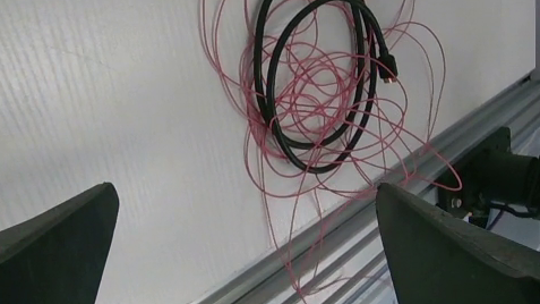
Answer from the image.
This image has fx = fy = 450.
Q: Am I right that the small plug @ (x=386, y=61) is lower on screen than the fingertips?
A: No
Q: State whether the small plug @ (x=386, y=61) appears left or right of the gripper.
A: Right
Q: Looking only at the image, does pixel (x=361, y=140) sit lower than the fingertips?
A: No
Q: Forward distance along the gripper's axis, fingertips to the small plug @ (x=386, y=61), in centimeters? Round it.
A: About 22 cm
